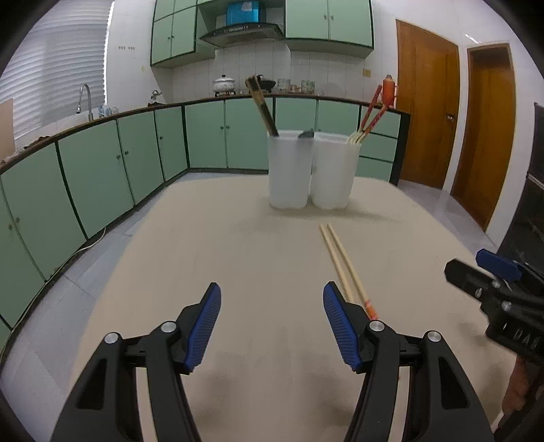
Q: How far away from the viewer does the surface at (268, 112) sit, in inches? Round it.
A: 10 inches.
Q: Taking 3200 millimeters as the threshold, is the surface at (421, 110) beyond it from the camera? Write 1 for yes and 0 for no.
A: 0
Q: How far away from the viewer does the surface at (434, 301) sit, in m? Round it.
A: 0.18 meters.
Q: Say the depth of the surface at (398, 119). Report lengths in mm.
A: 1347 millimeters.
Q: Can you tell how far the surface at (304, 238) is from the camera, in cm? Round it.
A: 29 centimeters.
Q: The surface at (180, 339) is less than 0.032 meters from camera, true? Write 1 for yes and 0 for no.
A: 0
